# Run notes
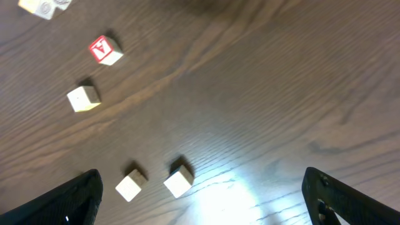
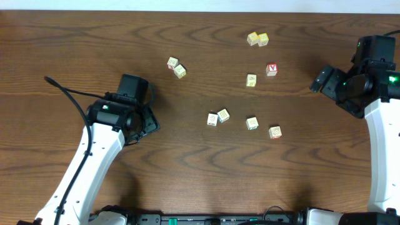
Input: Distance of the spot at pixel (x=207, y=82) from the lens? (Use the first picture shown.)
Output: 30.6 cm.
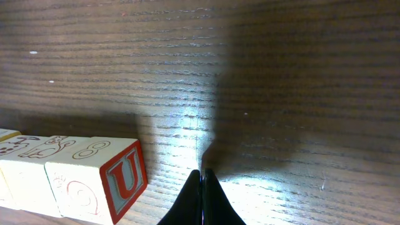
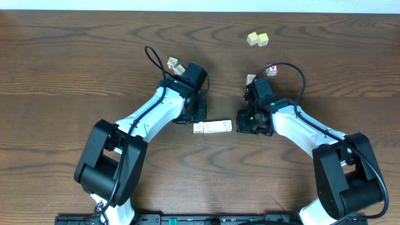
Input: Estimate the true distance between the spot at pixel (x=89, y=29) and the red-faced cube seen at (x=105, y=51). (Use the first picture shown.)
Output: 7.0 cm.
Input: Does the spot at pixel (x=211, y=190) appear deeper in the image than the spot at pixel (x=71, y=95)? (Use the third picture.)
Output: No.
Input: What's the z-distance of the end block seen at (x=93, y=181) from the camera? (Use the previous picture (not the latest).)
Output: 8.3 cm.
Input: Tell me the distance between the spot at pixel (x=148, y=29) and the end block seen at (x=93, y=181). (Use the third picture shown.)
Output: 6.8 cm.
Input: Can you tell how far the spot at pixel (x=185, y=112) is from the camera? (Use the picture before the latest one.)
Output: 9.4 cm.
